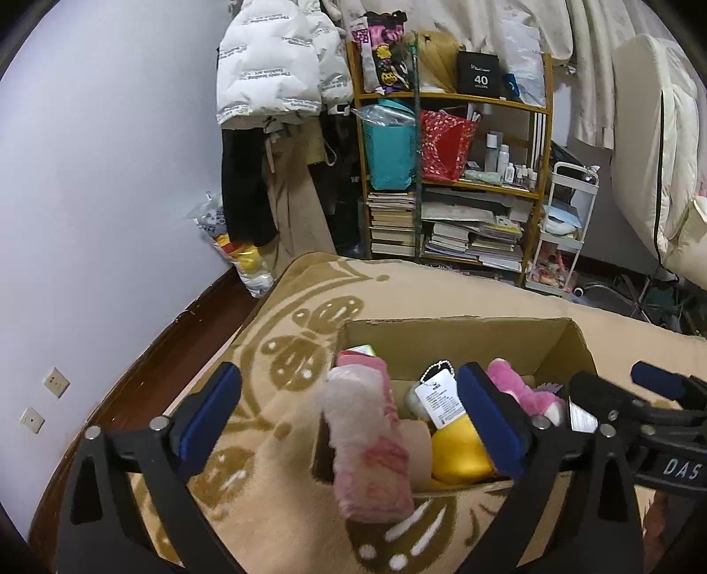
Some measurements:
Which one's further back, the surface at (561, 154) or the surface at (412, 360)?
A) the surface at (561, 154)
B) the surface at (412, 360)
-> A
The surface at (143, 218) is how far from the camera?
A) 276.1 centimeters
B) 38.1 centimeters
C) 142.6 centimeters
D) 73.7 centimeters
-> D
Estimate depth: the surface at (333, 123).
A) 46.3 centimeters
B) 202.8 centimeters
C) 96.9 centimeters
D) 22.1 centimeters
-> C
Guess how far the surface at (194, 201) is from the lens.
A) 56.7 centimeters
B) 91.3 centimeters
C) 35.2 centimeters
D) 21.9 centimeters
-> B
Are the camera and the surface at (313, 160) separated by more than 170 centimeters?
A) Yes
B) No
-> B
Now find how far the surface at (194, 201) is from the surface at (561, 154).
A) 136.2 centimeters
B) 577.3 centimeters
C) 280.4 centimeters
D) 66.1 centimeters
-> A
